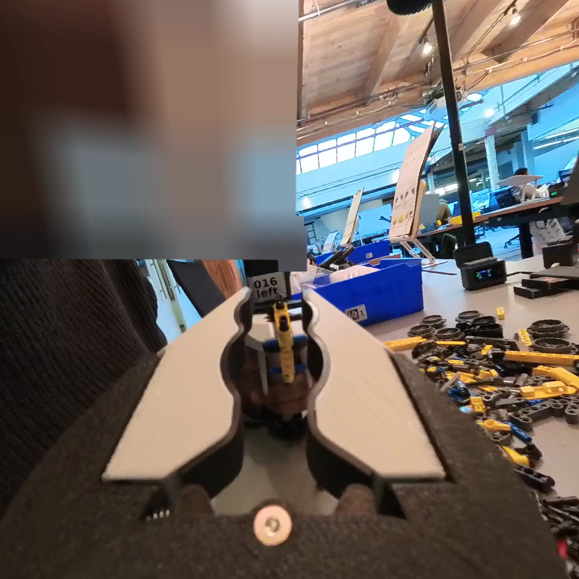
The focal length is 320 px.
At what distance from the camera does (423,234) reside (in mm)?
4357

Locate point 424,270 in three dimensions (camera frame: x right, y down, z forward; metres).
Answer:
(0.544, -0.062, 1.321)

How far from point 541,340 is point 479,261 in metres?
0.389

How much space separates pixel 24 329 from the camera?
19.2 cm

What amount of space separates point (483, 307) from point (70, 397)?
604 mm

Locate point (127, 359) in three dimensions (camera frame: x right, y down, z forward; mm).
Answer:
(-136, 60, 260)

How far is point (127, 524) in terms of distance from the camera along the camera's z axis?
0.167 ft

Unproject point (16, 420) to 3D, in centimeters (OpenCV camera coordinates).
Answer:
(-15.7, 7.6, 17.3)

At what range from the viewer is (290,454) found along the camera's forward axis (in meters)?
0.279

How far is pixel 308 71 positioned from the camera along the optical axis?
5120 mm

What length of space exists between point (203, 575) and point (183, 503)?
0.014 meters

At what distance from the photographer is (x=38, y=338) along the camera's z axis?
0.649ft

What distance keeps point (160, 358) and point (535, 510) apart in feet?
0.300

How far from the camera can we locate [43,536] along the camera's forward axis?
49 millimetres

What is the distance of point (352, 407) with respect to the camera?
0.249 feet

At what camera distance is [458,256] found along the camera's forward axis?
74.0 centimetres
